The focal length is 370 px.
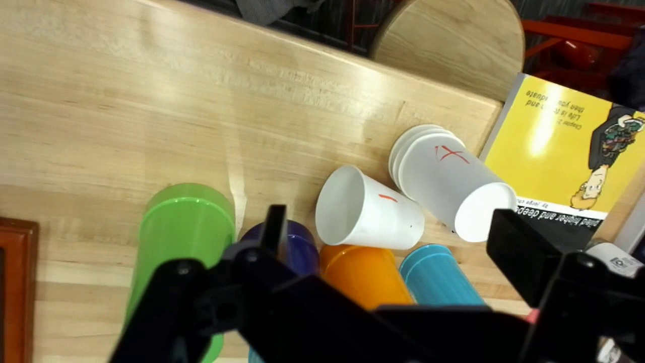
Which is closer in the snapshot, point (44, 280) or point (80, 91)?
point (80, 91)

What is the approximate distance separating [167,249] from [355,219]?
0.520ft

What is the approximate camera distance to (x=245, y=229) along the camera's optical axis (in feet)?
1.281

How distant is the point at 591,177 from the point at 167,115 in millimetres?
493

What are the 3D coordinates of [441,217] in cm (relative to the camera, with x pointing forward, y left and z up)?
(32.3, -10.3, -3.1)

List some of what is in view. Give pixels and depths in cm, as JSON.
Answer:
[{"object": "white cup", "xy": [383, 214], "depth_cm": 34.7}]

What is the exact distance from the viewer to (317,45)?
0.322m

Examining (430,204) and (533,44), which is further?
(533,44)

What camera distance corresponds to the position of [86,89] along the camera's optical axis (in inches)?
11.51

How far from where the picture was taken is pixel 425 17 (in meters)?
0.645

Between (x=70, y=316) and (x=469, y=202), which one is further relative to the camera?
(x=70, y=316)

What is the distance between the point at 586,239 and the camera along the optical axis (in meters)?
0.518

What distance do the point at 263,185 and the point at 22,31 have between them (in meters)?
0.218

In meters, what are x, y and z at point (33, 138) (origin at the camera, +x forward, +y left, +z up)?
(0.300, 0.235, 0.036)

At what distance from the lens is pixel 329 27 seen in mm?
1185

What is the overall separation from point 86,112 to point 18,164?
0.241 feet

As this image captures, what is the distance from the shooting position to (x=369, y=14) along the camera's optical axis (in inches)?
46.88

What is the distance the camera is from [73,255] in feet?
1.167
